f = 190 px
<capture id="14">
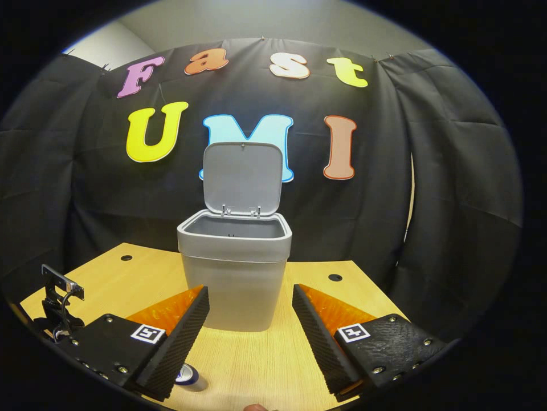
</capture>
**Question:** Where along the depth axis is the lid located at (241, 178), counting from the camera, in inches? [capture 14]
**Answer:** 16.9 inches

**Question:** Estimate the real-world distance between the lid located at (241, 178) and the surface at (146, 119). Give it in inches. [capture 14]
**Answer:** 23.3 inches

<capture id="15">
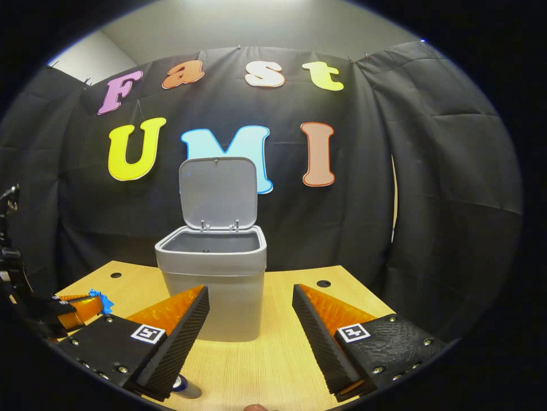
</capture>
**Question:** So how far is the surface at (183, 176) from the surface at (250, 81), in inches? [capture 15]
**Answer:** 23.4 inches

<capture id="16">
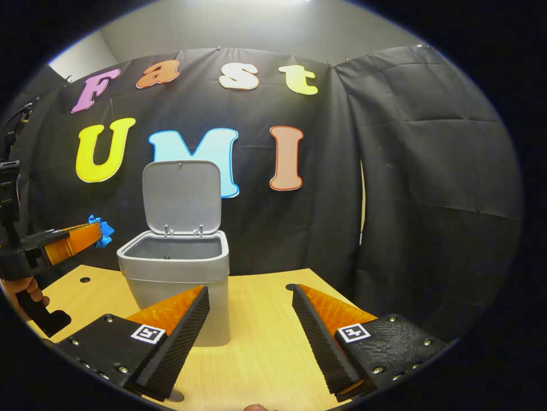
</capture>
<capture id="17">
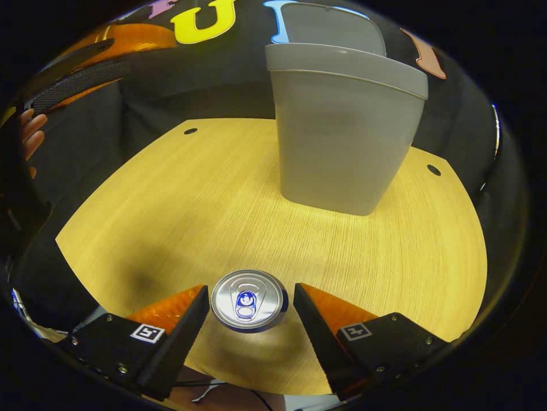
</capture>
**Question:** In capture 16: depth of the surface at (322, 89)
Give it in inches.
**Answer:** 28.9 inches

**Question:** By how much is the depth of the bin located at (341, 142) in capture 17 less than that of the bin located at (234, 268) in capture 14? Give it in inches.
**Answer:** 2.7 inches

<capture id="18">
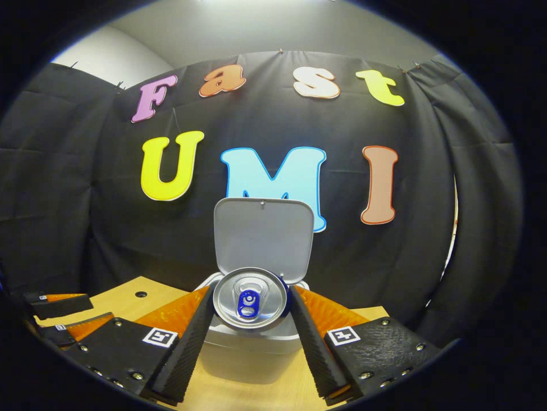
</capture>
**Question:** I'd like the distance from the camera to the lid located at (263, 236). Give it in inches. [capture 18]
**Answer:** 13.3 inches

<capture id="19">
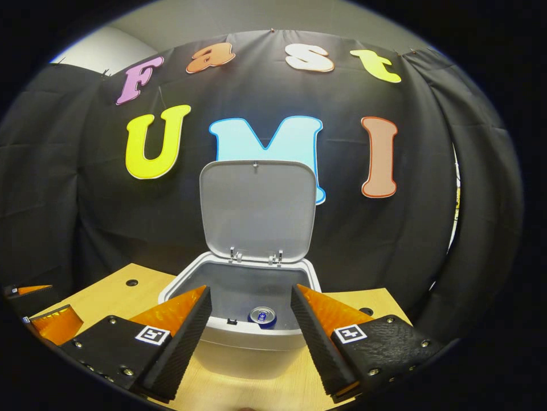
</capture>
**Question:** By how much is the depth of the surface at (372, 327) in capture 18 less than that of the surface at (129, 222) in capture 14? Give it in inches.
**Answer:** 22.3 inches

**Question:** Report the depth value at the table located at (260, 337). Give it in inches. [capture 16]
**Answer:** 12.8 inches

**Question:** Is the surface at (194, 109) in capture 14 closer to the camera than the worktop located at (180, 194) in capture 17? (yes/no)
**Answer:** no

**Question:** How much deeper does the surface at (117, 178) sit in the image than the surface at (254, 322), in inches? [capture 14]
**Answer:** 10.9 inches

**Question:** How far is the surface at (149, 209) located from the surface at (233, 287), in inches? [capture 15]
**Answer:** 22.0 inches

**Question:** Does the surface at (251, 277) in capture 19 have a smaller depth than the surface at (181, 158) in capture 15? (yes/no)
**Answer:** yes

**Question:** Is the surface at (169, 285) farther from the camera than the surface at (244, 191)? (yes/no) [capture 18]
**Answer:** yes

